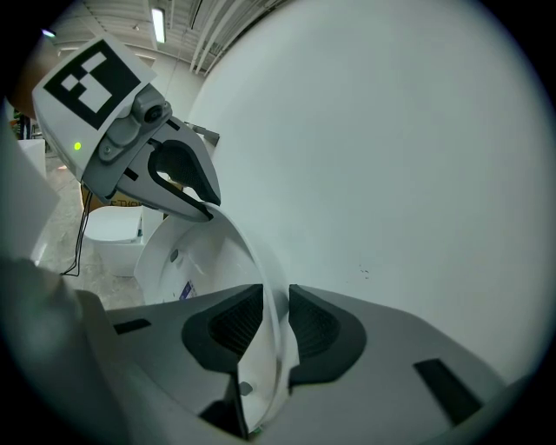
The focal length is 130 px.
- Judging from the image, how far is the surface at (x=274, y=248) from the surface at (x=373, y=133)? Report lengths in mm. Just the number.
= 203
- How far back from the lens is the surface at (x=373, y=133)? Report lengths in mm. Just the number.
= 115
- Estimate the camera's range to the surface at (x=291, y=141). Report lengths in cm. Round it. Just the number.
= 20
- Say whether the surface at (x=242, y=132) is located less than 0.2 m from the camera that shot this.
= No.
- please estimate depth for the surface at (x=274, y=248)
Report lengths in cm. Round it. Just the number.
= 20
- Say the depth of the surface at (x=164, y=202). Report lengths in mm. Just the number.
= 100
